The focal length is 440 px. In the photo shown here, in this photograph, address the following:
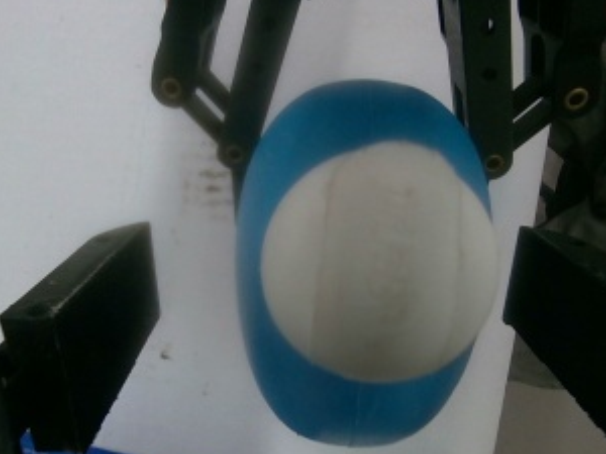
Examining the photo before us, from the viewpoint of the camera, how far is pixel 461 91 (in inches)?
3.48

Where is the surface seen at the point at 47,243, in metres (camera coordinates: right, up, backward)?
(-0.205, -0.013, -0.343)

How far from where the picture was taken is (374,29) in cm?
33.0

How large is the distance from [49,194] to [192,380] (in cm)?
18.7

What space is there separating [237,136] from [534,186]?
0.296 m

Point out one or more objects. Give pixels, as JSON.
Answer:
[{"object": "white cap", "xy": [378, 271]}]

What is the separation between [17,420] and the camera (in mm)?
77

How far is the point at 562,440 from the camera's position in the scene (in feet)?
3.196

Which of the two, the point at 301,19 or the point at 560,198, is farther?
the point at 560,198

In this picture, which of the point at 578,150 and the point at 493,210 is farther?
the point at 578,150

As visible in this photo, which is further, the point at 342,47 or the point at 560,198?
the point at 560,198

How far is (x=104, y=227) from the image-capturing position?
340mm

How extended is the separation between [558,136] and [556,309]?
1.492 ft

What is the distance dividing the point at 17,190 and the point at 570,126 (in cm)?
52.9

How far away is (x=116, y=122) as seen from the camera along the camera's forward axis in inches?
13.38

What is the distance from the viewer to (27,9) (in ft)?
1.129

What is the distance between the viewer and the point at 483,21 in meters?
0.078

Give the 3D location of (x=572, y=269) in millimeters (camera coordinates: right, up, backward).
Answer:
(60, -10, -99)
